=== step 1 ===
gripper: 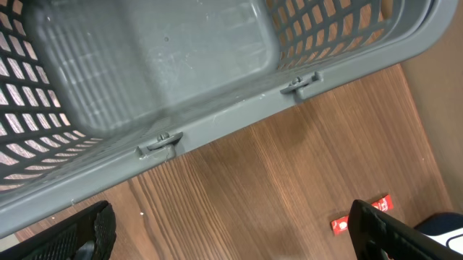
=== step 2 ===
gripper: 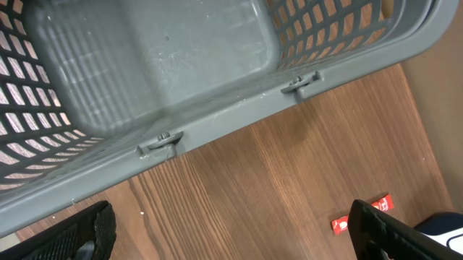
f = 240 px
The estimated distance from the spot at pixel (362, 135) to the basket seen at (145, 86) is 17.7 in.
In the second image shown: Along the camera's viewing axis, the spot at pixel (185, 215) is 16.7 in out.
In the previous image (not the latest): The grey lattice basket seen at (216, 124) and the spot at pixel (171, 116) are 8.0 in apart.
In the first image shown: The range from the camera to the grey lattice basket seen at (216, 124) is 6.3 in.
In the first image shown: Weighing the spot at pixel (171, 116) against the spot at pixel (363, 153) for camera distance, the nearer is the spot at pixel (171, 116).
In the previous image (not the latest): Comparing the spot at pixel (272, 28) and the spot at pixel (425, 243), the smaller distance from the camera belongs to the spot at pixel (425, 243).
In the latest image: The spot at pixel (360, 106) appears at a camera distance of 19.7 in.
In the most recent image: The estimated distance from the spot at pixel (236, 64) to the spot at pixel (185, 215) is 11.2 in.
